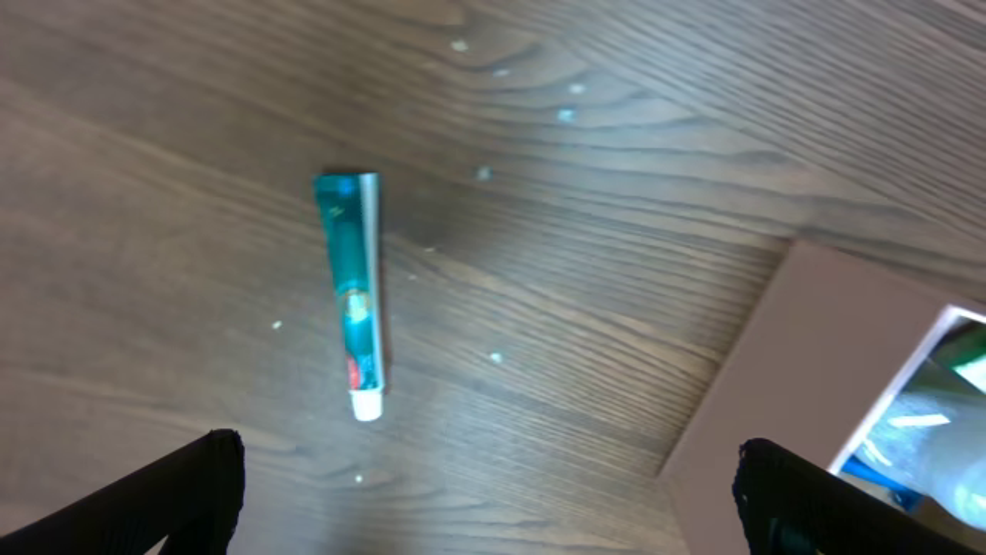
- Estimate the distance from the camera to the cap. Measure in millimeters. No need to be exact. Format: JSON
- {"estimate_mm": 311}
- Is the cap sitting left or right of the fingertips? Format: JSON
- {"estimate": "left"}
